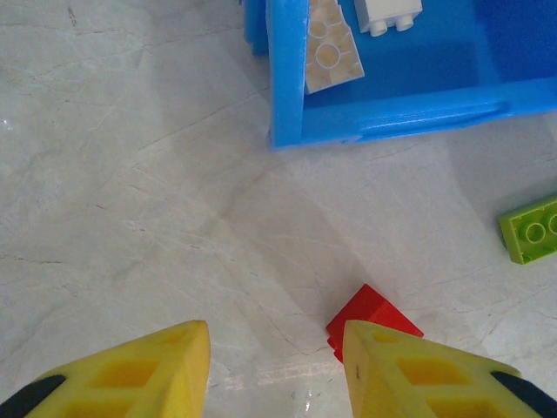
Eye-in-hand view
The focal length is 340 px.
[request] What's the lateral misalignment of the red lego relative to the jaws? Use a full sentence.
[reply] Seen from the wrist camera, the red lego is offset from the fingertips by 5.4 cm to the right.
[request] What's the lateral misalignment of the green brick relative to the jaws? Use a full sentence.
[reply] Seen from the wrist camera, the green brick is offset from the fingertips by 15.8 cm to the right.
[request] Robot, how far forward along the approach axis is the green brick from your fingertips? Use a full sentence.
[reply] Counting only the direction the gripper points, the green brick is ahead of the jaw tips by 11.5 cm.
